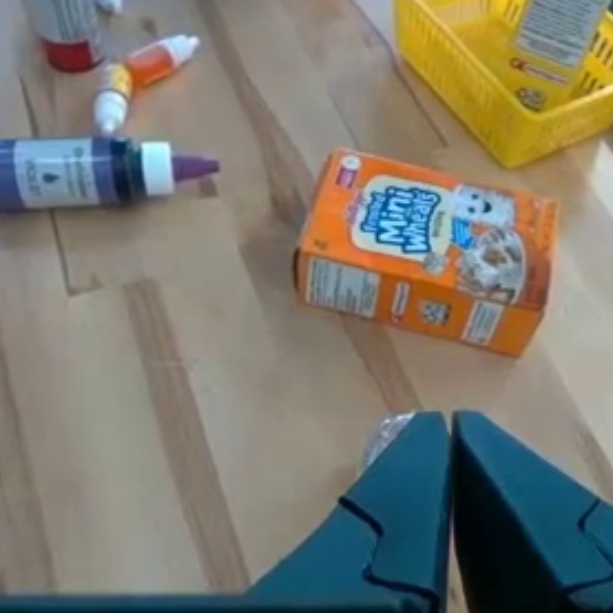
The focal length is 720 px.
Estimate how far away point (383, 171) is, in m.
0.372
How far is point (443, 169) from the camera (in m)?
0.437
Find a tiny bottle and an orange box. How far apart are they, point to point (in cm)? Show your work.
Tiny bottle: at (32, 173), depth ≈ 35.4 cm
Orange box: at (426, 255), depth ≈ 34.5 cm
Difference in the image plane ≈ 19.8 cm
Depth difference = 35.4 − 34.5 = 0.9 cm
Total distance = √(difference in the image plane² + depth difference²) = √(19.8² + 0.9²) = 19.8 cm
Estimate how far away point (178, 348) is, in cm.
34.7
